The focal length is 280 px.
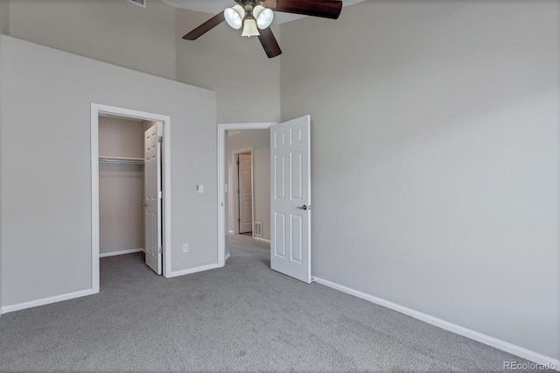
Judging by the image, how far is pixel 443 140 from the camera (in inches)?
90.4

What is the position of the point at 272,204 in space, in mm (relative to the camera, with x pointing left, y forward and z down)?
(101, 3848, 243)

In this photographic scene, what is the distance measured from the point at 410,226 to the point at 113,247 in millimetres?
4557

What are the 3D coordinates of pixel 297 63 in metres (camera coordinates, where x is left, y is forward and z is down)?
(-0.23, 3.62, -1.57)

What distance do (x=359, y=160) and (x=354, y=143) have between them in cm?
20

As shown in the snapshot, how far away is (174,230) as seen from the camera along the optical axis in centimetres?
360

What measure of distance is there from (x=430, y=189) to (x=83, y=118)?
3441mm

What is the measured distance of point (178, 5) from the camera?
4.05m

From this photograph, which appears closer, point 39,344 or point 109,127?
point 39,344

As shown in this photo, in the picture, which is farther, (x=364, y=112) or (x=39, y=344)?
(x=364, y=112)

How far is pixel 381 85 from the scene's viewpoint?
2.73 m

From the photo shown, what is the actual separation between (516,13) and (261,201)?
15.7ft

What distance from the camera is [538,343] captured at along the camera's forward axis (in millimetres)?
1874

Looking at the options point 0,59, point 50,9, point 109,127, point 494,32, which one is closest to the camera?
point 494,32

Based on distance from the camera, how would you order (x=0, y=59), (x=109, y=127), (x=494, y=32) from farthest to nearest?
(x=109, y=127)
(x=0, y=59)
(x=494, y=32)

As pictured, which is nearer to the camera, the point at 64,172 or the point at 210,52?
the point at 64,172

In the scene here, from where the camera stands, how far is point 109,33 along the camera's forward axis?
3725 mm

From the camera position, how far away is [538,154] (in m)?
1.86

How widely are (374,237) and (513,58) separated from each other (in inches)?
69.6

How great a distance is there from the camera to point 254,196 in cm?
621

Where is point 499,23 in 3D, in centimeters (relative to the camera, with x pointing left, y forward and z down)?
(-156, 202, -116)

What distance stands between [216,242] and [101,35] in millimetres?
3092

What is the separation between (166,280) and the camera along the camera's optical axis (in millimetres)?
3434
